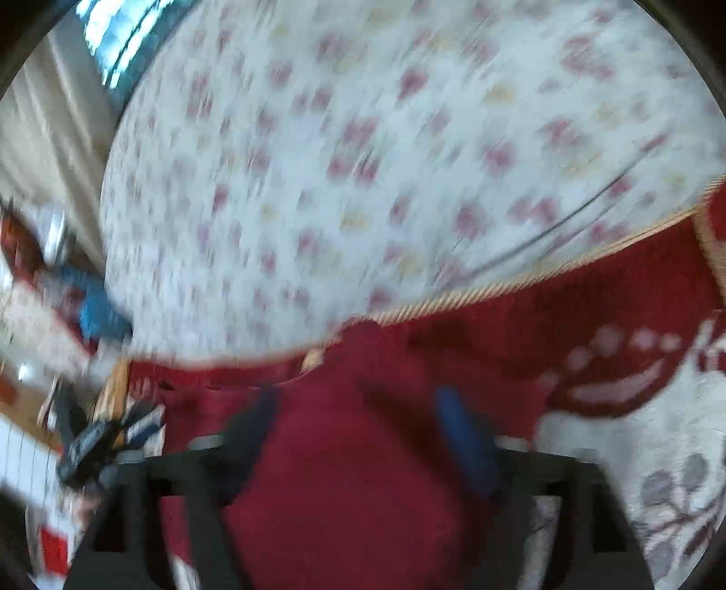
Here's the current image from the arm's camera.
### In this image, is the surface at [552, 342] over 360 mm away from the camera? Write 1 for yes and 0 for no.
0

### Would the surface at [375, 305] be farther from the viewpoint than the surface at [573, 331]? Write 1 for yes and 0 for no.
1

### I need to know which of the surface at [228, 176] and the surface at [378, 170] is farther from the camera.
the surface at [228, 176]

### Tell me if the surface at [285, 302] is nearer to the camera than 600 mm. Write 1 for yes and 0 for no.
1

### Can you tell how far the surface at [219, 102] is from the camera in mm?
230 mm

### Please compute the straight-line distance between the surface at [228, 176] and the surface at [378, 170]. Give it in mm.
186 mm

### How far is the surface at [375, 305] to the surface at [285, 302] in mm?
110 mm

